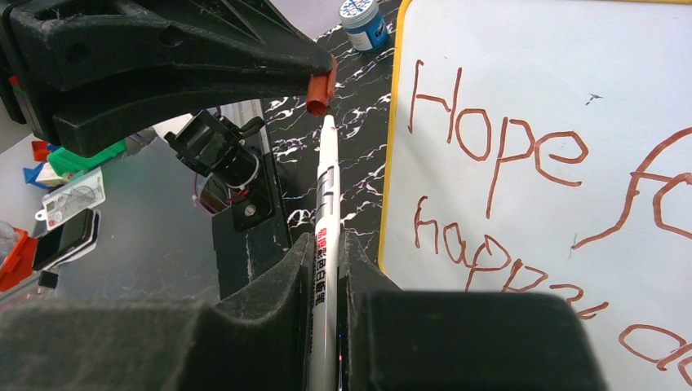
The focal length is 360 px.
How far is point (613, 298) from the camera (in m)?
0.210
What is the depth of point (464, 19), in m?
0.217
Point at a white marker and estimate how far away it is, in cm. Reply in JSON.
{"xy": [327, 213], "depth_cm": 14.4}
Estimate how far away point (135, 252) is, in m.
0.617
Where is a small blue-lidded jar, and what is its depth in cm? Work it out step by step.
Pixel: (354, 24)
Edge pixels: (346, 30), (382, 18)
Size in pixels = √((382 − 346)² + (30 − 18)²) = 38 px
True size ≈ 6.2 cm
Depth = focal length × true size ÷ size in pixels = 360 × 6.2 ÷ 38 = 58.7 cm
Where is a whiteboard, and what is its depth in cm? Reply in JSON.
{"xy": [539, 191], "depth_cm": 22.1}
